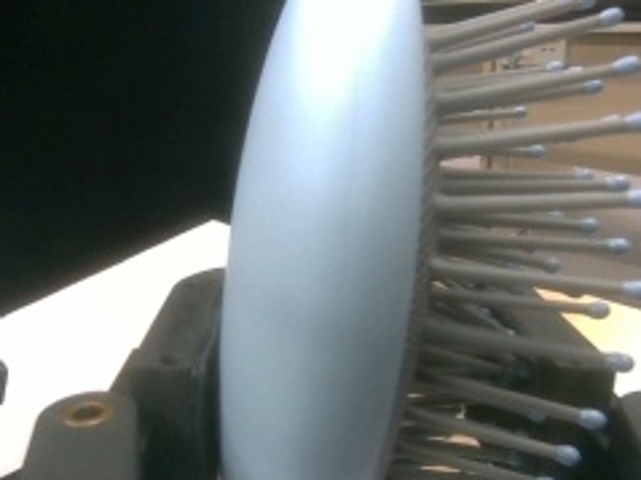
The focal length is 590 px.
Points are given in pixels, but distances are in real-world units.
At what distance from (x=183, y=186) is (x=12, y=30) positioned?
0.537 metres

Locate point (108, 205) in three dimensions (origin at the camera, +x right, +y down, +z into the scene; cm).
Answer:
(-51.8, -8.5, 140.7)

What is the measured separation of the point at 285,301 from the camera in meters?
0.063

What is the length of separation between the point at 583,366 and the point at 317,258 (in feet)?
0.131

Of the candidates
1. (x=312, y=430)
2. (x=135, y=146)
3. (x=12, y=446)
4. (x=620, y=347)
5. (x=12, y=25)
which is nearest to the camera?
(x=312, y=430)

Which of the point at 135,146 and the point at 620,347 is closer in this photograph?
the point at 620,347

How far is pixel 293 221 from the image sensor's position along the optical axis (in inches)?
2.45

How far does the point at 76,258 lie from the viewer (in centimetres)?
137.5

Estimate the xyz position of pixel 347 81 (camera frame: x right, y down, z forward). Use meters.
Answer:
(0.003, -0.016, 0.062)

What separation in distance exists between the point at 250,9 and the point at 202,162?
40.5cm

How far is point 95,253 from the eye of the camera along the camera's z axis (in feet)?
4.615

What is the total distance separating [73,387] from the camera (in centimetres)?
41.4

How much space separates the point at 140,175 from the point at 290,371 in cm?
146.9

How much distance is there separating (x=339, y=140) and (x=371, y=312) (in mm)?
18

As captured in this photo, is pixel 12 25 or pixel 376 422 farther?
pixel 12 25

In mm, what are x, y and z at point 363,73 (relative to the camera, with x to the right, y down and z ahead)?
(4, -17, 62)

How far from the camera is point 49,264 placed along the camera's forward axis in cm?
132.5

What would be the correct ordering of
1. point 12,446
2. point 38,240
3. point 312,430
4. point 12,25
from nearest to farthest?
1. point 312,430
2. point 12,446
3. point 12,25
4. point 38,240

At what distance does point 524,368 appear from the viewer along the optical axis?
0.078 metres

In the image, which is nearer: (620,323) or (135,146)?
(620,323)

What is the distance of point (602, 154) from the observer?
1682 millimetres

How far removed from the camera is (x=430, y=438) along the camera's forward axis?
0.254ft

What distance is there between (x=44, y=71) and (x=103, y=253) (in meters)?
0.440
